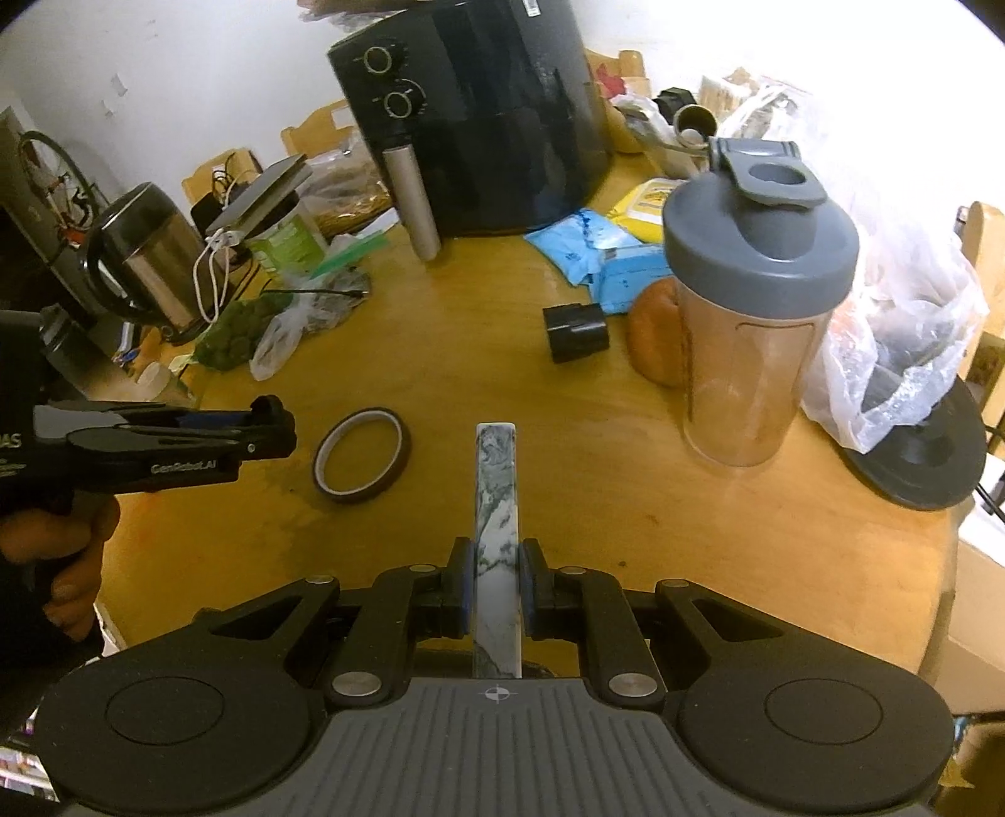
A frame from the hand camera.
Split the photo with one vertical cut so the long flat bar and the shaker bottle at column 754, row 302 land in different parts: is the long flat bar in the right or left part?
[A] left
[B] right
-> [A]
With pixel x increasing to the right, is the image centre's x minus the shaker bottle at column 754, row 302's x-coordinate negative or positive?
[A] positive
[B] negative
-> [B]
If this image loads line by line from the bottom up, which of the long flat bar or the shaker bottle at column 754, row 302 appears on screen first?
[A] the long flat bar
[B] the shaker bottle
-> [A]
